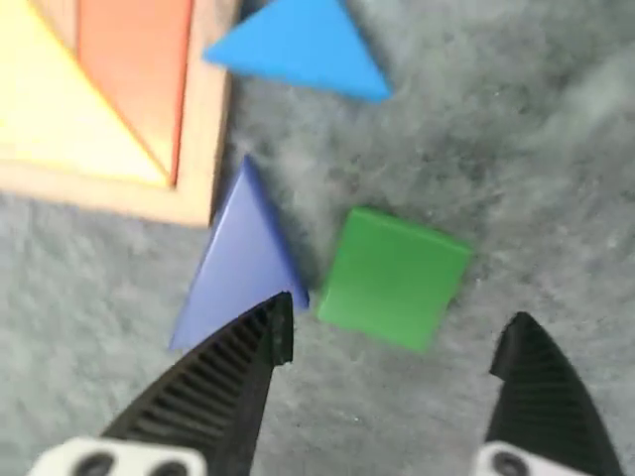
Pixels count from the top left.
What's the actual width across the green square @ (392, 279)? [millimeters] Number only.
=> 36
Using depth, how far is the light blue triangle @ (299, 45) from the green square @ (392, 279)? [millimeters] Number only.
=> 68
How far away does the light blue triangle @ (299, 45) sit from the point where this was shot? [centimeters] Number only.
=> 11.1
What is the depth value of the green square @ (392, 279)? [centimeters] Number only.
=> 13.0
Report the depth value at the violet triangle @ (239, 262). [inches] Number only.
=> 5.1
